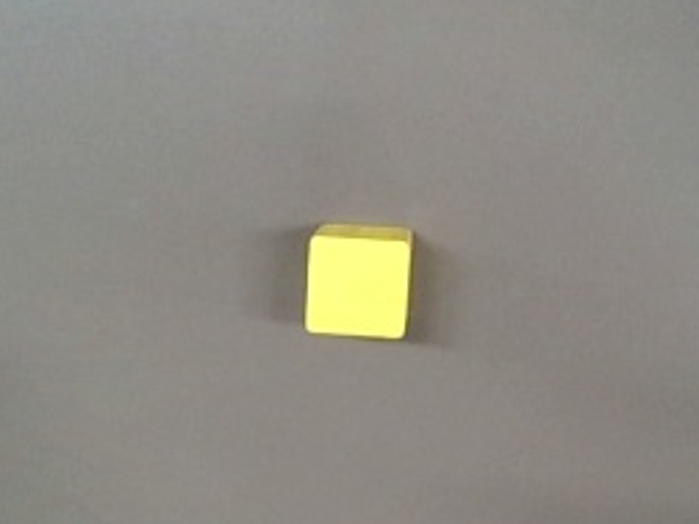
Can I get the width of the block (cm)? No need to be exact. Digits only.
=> 5
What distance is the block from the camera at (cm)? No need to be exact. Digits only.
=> 53
